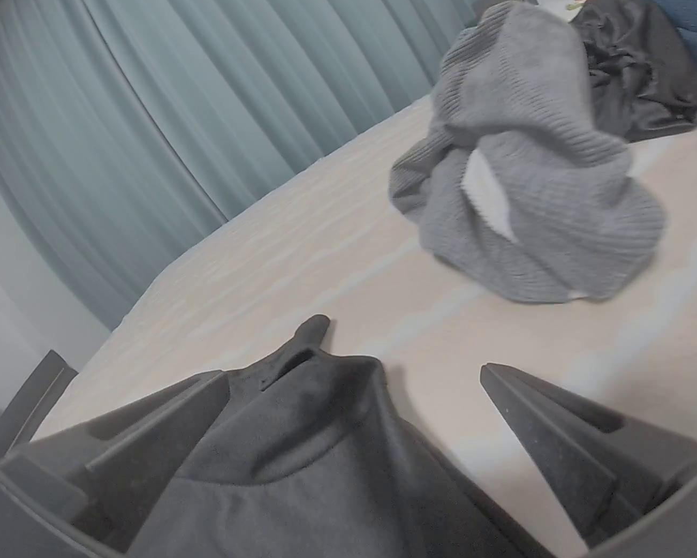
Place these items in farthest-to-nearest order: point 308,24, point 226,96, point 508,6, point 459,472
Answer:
point 226,96, point 308,24, point 508,6, point 459,472

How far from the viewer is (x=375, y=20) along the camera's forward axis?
888mm

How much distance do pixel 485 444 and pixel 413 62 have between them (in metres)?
1.40

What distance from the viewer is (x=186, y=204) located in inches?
52.42

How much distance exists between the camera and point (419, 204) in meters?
0.24

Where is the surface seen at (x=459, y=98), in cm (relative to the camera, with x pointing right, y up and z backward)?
(7.7, 12.0, -15.6)

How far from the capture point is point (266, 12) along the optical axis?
830 mm

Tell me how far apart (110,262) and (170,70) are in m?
1.34

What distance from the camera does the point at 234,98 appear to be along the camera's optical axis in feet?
3.41

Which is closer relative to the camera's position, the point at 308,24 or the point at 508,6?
the point at 508,6

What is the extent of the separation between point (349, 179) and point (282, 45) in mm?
980

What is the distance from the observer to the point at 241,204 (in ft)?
4.38

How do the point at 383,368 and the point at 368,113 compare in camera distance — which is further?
the point at 368,113

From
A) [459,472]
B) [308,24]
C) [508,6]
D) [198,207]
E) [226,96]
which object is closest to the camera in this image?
[459,472]

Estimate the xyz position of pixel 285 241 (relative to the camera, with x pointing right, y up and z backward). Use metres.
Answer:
(-0.096, 0.056, -0.415)

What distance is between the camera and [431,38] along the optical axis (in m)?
0.97

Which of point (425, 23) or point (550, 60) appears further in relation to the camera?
point (425, 23)

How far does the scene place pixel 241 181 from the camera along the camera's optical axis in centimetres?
126.6

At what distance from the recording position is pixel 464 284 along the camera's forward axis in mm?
158

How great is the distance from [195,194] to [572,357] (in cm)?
157.4

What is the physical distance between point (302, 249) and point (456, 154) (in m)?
0.22

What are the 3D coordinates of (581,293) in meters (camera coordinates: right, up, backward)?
(0.102, -0.010, -0.101)
